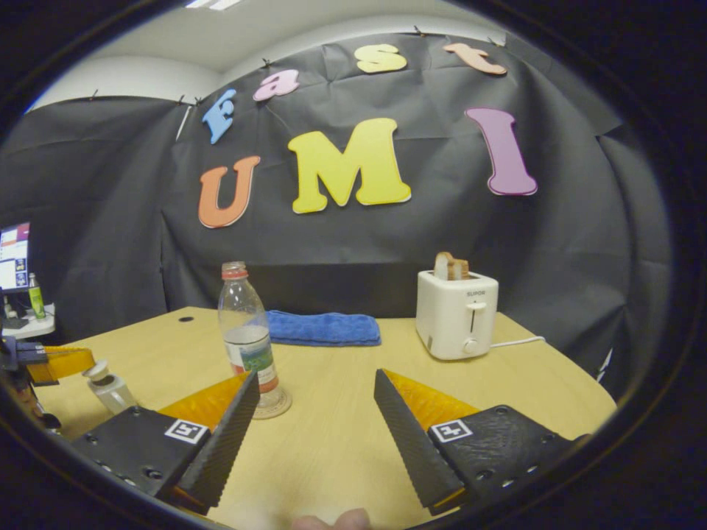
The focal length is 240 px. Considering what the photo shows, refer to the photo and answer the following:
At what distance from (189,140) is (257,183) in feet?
2.575

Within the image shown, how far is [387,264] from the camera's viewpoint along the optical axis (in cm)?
61.7

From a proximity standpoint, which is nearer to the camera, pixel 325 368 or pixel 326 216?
pixel 325 368

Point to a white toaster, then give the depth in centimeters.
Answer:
(456,315), 35.4 centimeters

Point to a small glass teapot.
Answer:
(108,390)

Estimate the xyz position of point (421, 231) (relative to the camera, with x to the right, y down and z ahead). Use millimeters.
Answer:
(173, -95, 573)

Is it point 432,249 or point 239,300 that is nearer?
point 239,300

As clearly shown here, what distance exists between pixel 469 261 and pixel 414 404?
1.707 feet

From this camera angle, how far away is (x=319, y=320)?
0.602m

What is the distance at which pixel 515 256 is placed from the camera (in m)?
0.491

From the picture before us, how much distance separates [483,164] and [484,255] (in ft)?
0.841

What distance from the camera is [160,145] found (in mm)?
906

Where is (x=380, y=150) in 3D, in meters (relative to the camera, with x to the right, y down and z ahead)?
(0.088, -0.369, 0.601)

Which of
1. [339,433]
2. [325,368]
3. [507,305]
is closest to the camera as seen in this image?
[339,433]

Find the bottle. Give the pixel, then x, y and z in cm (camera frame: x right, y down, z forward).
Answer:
(247, 330), at (-11.9, 8.6, 23.9)

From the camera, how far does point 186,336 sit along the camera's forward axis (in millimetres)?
498

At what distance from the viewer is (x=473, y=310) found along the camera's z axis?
341 millimetres

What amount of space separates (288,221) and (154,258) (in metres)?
0.885

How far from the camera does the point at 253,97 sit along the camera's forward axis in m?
0.795

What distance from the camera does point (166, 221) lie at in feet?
3.092
